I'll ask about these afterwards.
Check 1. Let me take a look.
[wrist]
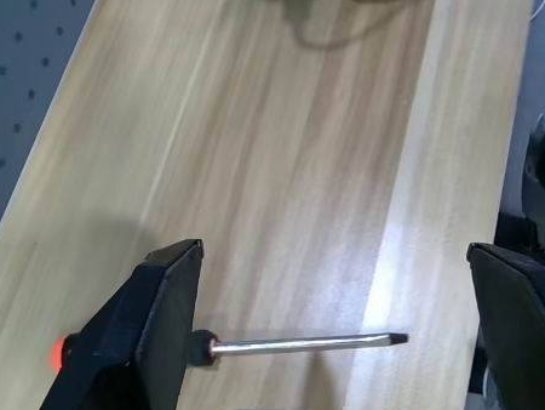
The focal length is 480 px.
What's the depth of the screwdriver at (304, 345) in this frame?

0.231 m

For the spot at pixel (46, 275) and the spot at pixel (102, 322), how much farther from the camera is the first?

0.200 m

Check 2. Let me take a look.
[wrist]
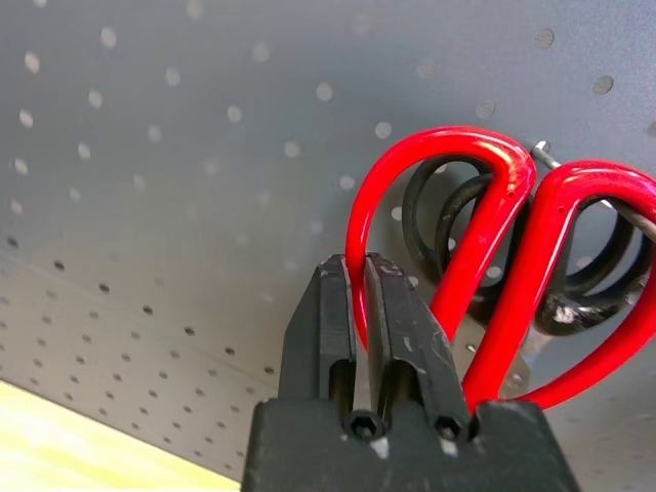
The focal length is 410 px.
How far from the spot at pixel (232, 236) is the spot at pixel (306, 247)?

0.033 m

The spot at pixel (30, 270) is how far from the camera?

0.207 m

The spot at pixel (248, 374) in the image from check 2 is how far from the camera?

0.228 m

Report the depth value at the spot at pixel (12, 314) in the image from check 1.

0.285 m

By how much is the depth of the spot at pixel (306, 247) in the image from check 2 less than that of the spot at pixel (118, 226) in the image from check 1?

0.113 m

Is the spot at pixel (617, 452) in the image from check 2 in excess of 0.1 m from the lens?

yes

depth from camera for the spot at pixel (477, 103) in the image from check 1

0.251 m

